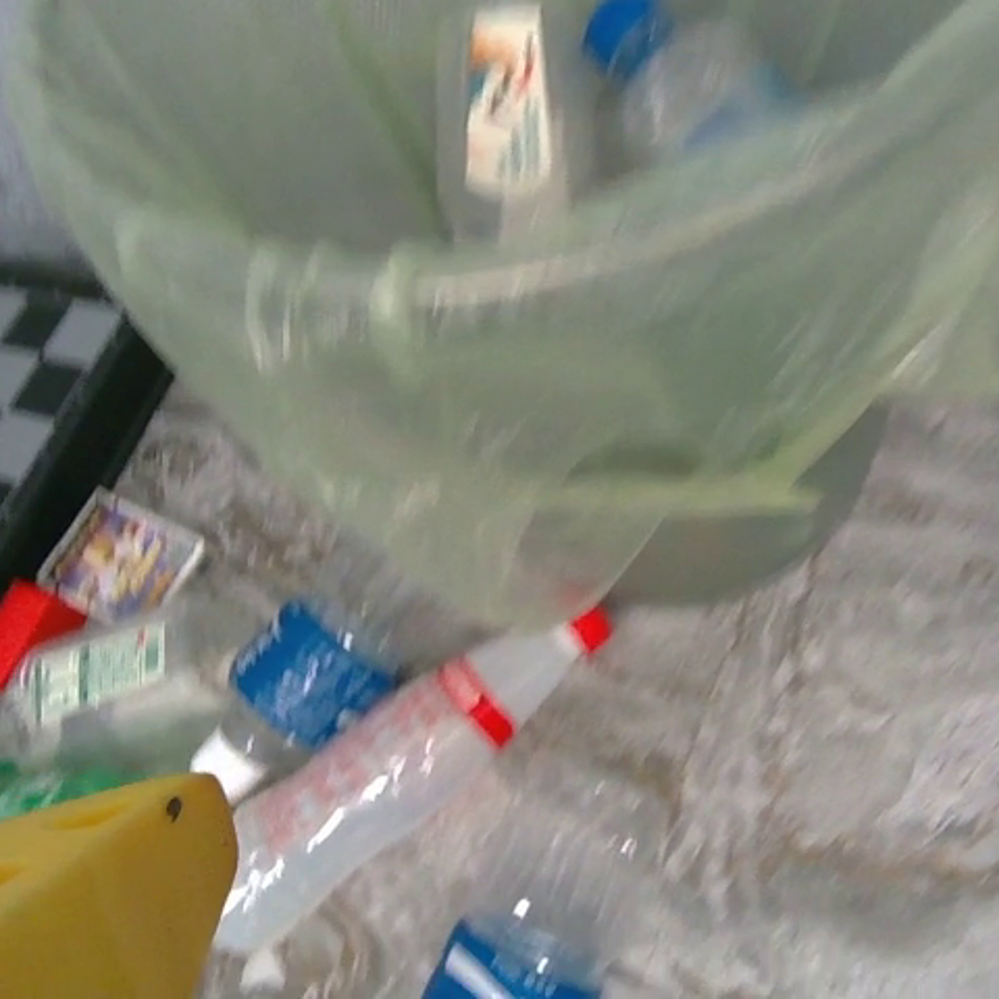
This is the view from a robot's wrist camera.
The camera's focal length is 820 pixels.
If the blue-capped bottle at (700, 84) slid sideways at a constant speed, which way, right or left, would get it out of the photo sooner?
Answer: right
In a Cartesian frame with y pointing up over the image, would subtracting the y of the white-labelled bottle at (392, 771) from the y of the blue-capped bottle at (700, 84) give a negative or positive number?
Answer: positive
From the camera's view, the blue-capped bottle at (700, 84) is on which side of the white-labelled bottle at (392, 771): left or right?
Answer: right
